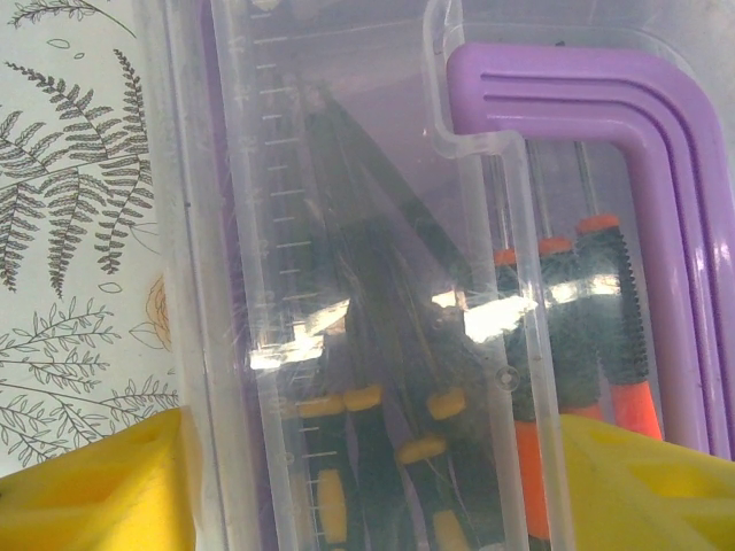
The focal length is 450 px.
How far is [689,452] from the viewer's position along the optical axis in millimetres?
72

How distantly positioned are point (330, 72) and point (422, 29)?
3.6cm

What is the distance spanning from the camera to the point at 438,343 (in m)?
0.103

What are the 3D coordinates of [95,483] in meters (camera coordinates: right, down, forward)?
(-0.044, 0.033, 0.070)

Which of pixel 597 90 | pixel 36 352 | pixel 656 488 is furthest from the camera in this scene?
pixel 36 352

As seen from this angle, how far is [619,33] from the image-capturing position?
0.542 ft

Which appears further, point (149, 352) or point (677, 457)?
point (149, 352)

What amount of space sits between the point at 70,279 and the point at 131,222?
35 millimetres

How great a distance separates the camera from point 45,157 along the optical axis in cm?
19.2

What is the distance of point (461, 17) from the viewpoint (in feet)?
0.513

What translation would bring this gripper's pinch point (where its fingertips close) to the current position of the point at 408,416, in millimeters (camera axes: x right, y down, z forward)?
(6, -3, 6)

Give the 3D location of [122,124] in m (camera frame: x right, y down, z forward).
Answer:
(-0.112, -0.068, 0.199)

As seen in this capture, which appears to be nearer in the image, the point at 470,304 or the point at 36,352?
the point at 470,304

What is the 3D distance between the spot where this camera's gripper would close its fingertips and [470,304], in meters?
0.037

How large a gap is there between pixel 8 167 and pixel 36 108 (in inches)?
1.10

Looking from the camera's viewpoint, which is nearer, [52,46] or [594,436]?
[594,436]

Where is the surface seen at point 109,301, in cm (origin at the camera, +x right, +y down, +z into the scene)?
(-11.5, 1.1, 19.5)

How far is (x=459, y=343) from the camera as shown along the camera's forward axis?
10.3cm

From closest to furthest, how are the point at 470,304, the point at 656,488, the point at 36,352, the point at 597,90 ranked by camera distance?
the point at 656,488 < the point at 470,304 < the point at 597,90 < the point at 36,352

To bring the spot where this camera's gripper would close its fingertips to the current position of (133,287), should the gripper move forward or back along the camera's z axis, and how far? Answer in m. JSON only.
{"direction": "forward", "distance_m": 0.103}

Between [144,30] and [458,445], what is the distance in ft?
0.714

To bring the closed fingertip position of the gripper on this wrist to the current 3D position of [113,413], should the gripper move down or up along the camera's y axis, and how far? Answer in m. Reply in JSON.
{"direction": "down", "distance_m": 0.026}

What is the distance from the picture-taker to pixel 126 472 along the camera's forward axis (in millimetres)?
70

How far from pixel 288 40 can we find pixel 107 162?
0.364ft

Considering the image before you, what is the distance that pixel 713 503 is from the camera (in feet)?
0.202

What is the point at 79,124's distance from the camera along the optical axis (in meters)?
0.195

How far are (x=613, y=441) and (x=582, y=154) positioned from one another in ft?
0.326
